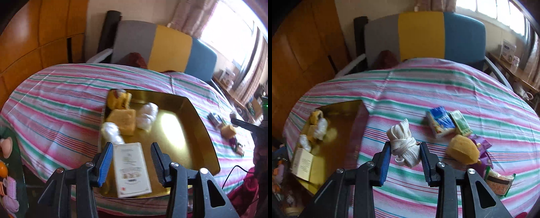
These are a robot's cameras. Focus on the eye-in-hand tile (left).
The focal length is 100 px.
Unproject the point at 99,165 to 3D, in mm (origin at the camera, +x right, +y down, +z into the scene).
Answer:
(-27, 40, 76)

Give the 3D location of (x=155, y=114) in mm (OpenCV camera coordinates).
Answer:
(63, -7, 271)

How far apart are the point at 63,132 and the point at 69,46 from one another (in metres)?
1.07

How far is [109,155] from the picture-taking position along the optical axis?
0.10 meters

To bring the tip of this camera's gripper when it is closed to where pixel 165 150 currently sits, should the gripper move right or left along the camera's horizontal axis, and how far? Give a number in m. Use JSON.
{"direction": "right", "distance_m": 0.086}

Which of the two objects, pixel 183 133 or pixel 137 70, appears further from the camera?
pixel 137 70

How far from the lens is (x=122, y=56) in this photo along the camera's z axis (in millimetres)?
891

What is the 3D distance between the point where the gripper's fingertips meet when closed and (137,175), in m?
0.06

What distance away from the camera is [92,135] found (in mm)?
244

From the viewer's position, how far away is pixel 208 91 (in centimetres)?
48.1

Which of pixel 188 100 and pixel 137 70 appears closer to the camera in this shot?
pixel 188 100

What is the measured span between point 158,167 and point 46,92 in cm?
48.0

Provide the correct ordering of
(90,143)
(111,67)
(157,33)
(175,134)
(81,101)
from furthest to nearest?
(157,33) > (111,67) > (81,101) > (175,134) > (90,143)

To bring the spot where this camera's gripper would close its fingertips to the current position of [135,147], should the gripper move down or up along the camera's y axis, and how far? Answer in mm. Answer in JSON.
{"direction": "down", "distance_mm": 21}

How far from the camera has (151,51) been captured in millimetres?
821

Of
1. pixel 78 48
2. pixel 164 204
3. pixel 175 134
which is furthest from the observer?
pixel 78 48

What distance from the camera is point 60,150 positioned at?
0.647 ft

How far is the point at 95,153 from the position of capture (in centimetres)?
21.5

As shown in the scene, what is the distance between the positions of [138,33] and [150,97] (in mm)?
833

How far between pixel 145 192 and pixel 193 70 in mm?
1120

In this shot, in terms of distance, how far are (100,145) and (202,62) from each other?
1177mm

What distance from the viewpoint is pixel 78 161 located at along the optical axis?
0.629 feet

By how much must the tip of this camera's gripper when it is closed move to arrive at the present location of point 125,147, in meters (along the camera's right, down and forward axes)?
(-0.011, 0.020, 0.050)

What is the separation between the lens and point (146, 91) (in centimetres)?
31.3

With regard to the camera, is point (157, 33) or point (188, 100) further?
point (157, 33)

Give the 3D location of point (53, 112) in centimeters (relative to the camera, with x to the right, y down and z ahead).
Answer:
(-25.4, -1.7, 26.6)

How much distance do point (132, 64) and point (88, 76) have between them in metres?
0.53
